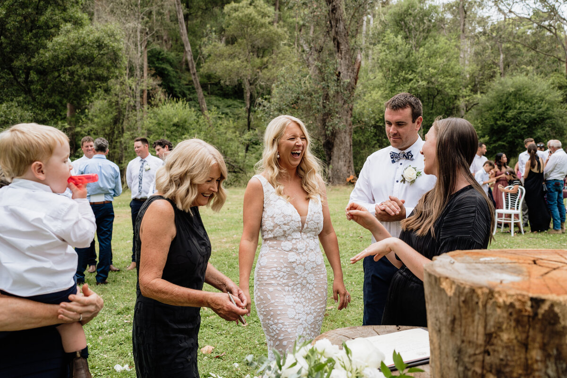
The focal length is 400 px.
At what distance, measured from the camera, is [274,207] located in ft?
9.86

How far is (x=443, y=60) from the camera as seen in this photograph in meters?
31.4

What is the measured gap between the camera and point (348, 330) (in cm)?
206

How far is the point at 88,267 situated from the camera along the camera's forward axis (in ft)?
25.7

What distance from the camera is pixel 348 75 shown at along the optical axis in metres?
21.2

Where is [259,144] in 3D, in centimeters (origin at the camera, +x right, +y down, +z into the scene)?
(-185, -339, 3073)

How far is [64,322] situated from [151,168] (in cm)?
652

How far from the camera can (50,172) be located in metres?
1.94

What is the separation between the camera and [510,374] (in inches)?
45.4

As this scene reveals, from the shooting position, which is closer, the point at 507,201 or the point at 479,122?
the point at 507,201

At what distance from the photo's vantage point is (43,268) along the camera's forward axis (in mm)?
1872

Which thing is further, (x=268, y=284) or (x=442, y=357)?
(x=268, y=284)

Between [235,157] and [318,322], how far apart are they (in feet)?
71.4

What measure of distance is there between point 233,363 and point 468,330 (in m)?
3.51

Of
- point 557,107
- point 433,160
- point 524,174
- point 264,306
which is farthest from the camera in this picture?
point 557,107

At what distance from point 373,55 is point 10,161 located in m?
36.1

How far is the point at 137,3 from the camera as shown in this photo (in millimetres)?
25703

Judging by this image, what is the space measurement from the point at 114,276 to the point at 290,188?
5449 mm

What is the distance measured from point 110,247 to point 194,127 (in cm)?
1788

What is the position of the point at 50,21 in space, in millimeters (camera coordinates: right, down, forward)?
(-9699, -6948, 16828)

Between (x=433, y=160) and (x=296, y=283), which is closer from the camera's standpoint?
(x=433, y=160)

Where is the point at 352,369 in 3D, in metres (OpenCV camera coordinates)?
(0.22, 0.59, 1.32)

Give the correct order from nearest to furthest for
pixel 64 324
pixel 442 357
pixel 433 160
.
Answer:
pixel 442 357
pixel 64 324
pixel 433 160
